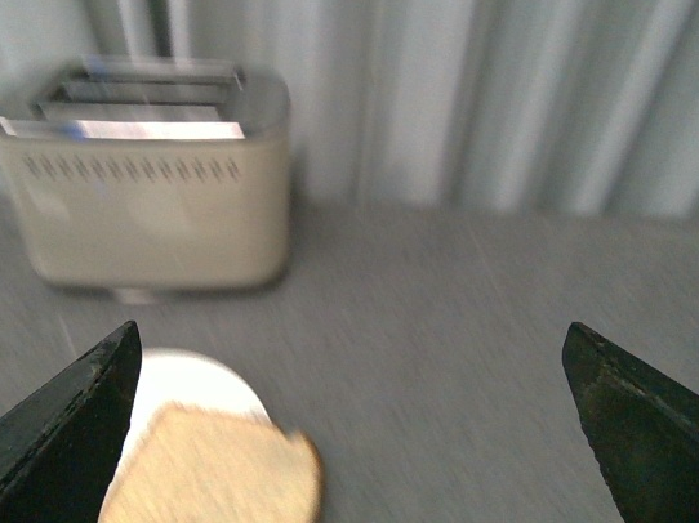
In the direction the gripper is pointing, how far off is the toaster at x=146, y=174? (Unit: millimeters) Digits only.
295
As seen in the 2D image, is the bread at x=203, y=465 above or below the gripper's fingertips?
below
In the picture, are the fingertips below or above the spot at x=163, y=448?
above
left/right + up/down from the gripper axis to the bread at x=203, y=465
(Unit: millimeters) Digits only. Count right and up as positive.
[-72, -240]
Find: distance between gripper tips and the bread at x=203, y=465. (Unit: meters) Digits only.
0.285
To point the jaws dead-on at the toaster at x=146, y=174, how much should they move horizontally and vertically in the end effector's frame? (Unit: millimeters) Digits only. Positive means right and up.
[-131, -103]
